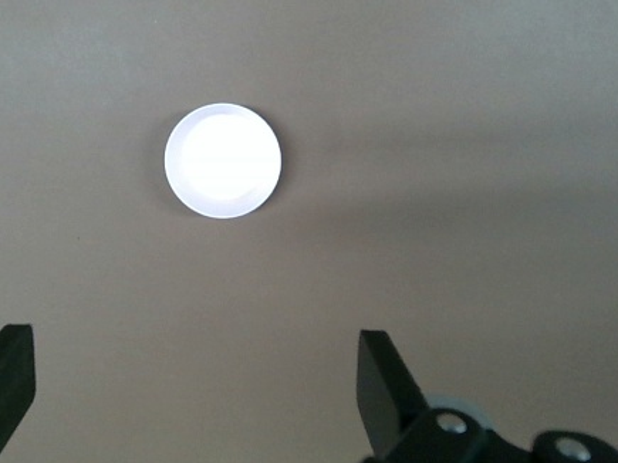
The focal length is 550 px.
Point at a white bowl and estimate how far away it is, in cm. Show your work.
Location: (223, 161)
Edge pixels: (164, 161), (282, 161)
Apparent span = 282 - 164 = 118 px
Physical span ~ 12.7 cm
Distance from the camera = focal length * physical span / apparent span = 550 * 12.7 / 118 = 59.2 cm
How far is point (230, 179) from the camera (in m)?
0.605
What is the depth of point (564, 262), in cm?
59.9
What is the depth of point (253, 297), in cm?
61.8
